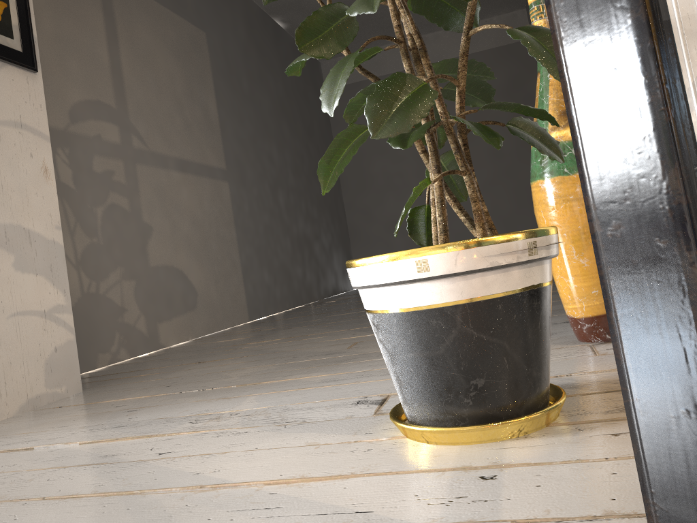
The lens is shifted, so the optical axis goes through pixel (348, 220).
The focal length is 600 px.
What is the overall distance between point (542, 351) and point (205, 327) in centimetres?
327

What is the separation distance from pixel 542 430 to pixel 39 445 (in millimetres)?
1101

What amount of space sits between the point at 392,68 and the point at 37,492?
715 cm

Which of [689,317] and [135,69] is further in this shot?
[135,69]

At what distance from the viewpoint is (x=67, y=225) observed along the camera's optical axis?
9.40 ft

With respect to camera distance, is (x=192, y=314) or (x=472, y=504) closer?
(x=472, y=504)

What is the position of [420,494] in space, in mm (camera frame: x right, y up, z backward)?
(88, -334, -735)

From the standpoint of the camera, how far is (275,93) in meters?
6.01

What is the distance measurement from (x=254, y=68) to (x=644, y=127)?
543 cm

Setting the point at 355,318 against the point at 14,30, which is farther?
the point at 355,318

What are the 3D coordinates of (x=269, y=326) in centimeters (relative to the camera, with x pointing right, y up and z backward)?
(-50, -67, -378)

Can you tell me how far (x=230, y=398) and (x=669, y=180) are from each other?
1.34m

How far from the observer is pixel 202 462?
101 cm

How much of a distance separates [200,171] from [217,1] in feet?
5.61

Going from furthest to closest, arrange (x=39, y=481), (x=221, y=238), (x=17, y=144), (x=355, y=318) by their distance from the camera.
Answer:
(x=221, y=238) > (x=355, y=318) > (x=17, y=144) > (x=39, y=481)

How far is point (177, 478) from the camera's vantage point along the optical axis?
0.95 meters

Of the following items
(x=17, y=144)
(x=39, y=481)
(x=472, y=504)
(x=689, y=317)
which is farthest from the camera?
(x=17, y=144)

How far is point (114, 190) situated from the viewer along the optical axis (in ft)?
10.7

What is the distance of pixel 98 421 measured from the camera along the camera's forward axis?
1.55 m

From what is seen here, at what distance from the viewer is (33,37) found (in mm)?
2220

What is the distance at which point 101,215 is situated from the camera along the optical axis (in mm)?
3123

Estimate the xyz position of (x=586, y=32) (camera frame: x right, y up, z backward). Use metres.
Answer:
(0.18, 0.15, -0.47)

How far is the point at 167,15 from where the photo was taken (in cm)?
418
